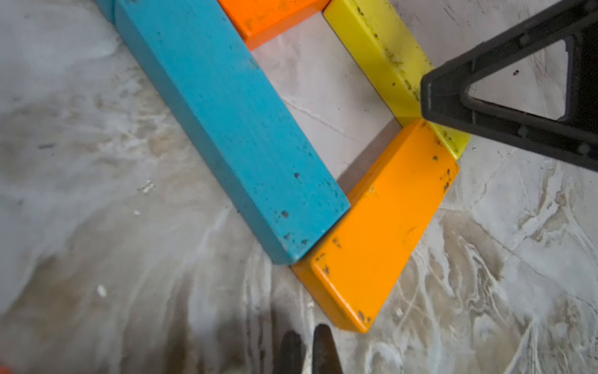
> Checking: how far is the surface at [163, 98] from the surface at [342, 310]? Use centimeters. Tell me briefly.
Measured in 3D, the distance from the surface at [163, 98] to the surface at [342, 310] is 8.3 centimeters.
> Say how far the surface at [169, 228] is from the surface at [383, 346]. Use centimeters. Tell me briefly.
As the crow flies, the surface at [169, 228] to the surface at [383, 346] is 8.4 centimeters.
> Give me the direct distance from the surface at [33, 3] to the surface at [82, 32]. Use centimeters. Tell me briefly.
distance from the surface at [33, 3] to the surface at [82, 32] is roughly 1.4 centimeters
